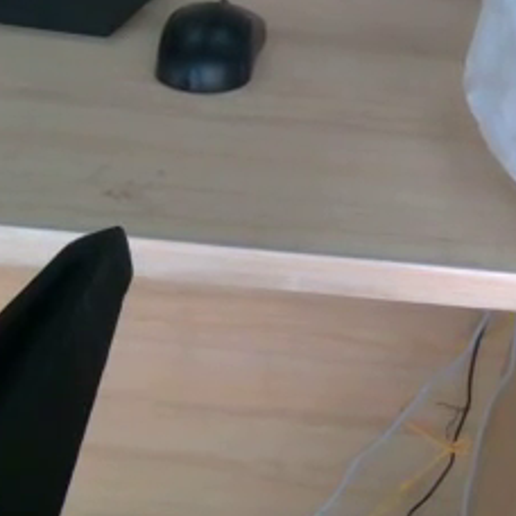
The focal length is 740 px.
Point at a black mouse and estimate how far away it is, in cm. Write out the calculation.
Position in the image: (211, 41)
Edge pixels: (159, 47), (261, 47)
Apparent span = 261 - 159 = 102 px
Real span ≈ 5.6 cm
Depth = focal length · real span / apparent span = 740 · 5.6 / 102 = 40.6 cm
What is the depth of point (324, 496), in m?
1.135
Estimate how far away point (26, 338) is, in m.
0.098
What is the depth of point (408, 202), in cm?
32.0
